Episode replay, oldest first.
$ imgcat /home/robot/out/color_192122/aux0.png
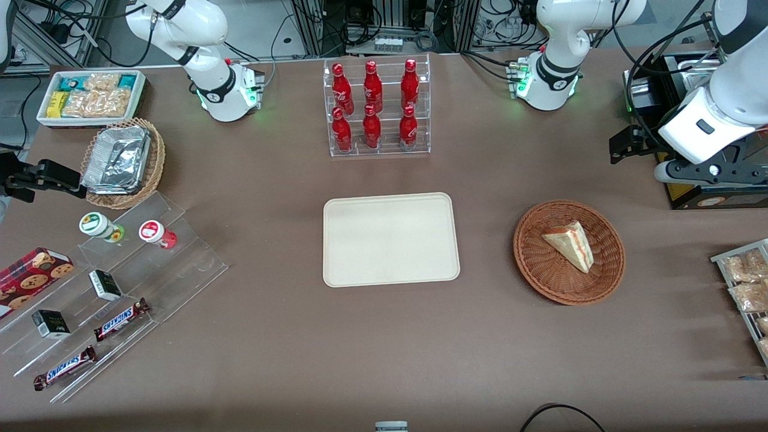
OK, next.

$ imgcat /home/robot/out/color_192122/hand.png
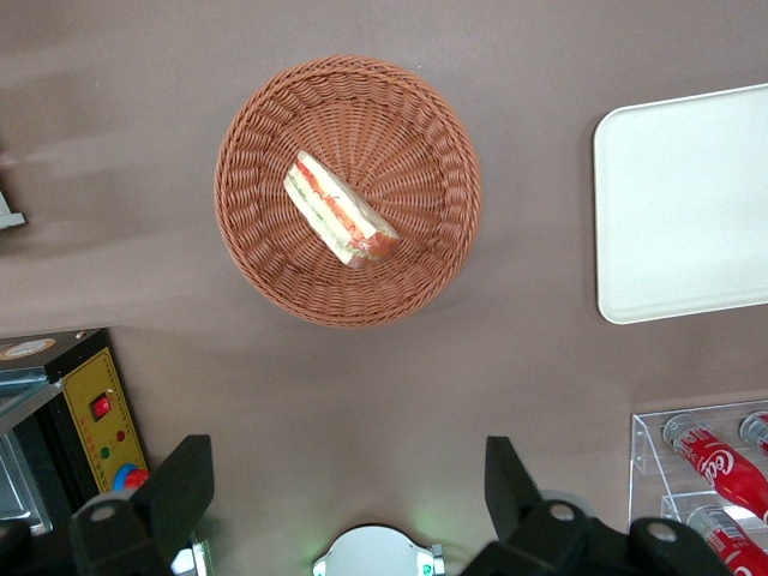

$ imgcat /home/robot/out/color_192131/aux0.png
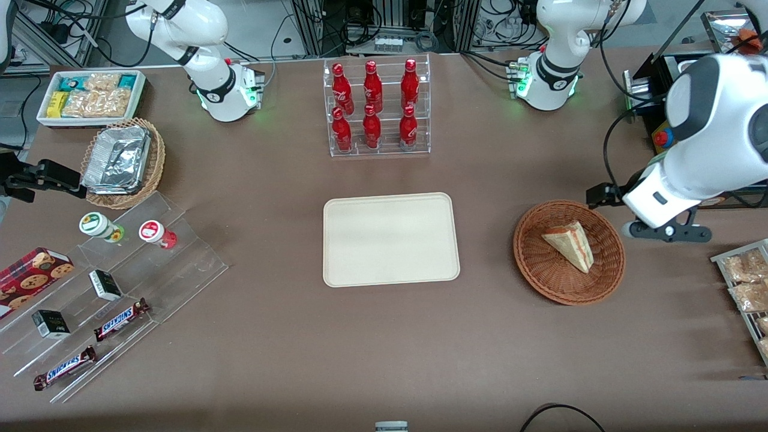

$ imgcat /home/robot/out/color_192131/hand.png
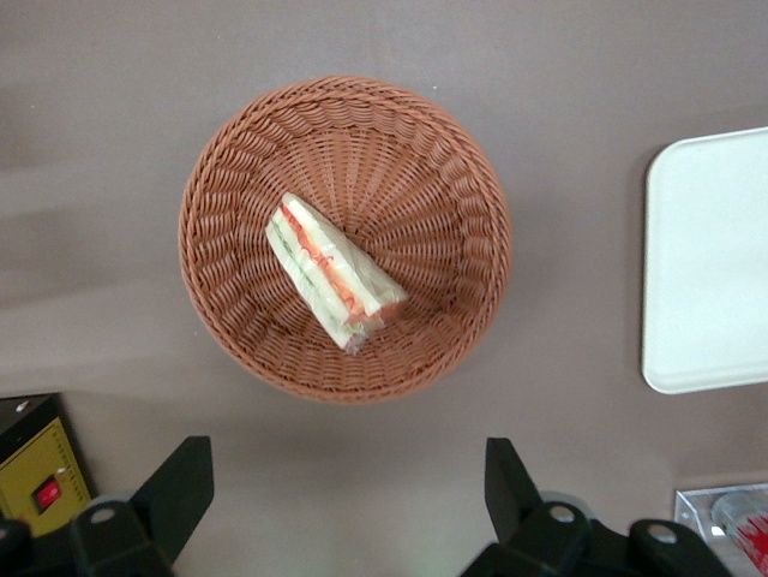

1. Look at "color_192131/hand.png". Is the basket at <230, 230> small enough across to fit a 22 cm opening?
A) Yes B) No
B
